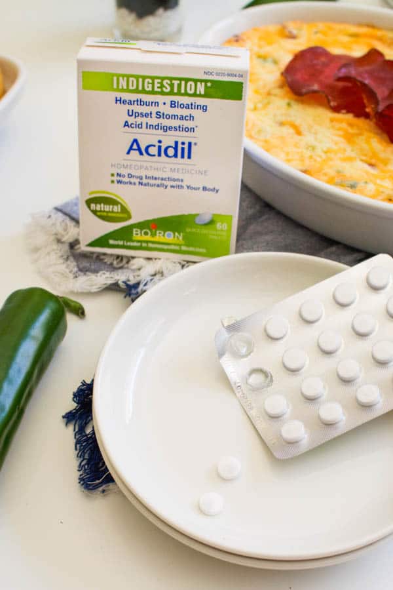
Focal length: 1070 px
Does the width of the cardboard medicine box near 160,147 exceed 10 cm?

No

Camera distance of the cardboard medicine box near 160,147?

~21.8 in

